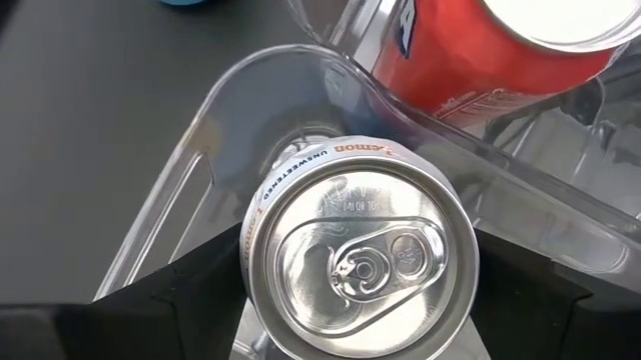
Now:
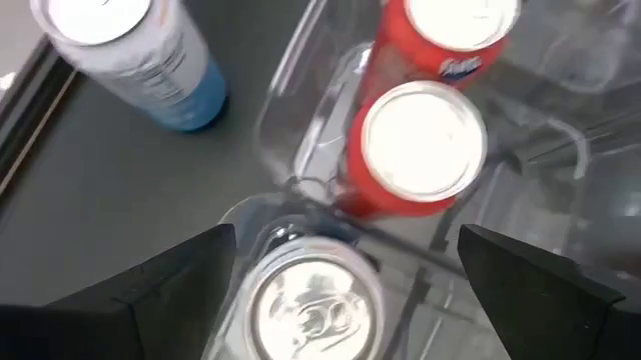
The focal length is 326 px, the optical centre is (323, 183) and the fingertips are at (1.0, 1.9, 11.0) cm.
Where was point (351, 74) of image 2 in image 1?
out of view
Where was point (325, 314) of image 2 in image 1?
[381, 257]
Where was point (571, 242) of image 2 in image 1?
out of view
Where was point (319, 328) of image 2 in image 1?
[374, 280]
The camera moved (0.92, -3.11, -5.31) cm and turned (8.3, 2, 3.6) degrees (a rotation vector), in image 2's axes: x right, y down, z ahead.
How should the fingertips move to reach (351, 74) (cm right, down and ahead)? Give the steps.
Same point in image 1: out of view, so can't triangulate
Depth ≈ 28.0 cm
Right of the camera = (x - centre x) × depth / focal length = (351 - 323) × 28.0 / 326 = 2.4 cm
Down from the camera = (y - centre y) × depth / focal length = (74 - 183) × 28.0 / 326 = -9.4 cm
Offset = (right, down, depth) - fingertips = (2.4, -9.4, 28.0) - (1.0, 1.9, 11.0) = (1.4, -11.3, 17.0) cm
Between the fingers? no
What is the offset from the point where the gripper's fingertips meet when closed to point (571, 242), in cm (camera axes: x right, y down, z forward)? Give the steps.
Same point in image 1: out of view, so can't triangulate
Depth ≈ 26.9 cm
Right of the camera ≈ 20.8 cm
Down from the camera ≈ 5.0 cm
Offset = (right, down, depth) - fingertips = (20.8, 5.0, 26.9) - (1.0, 1.9, 11.0) = (19.8, 3.1, 15.9) cm
Between the fingers? no
